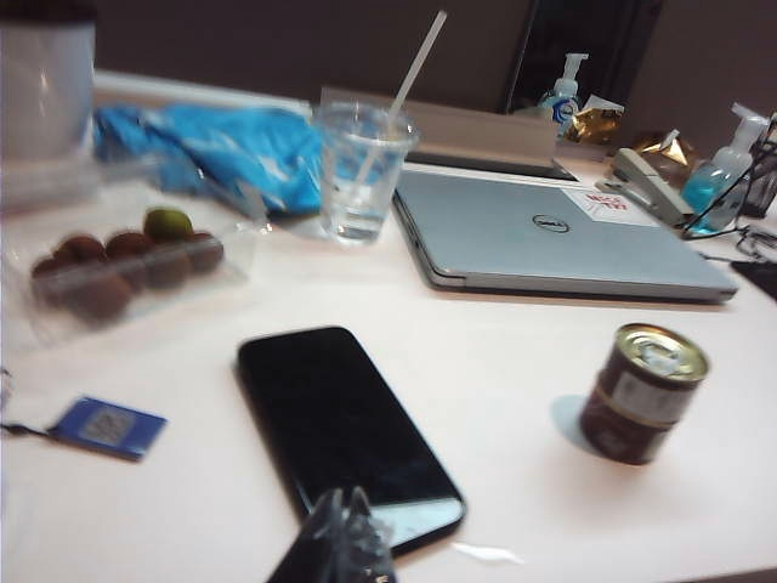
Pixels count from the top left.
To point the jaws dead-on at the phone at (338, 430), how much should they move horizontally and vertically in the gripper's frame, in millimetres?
left: 27 mm / down: 142 mm
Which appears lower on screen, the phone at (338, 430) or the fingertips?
the fingertips
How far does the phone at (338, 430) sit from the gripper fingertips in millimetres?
~225 mm
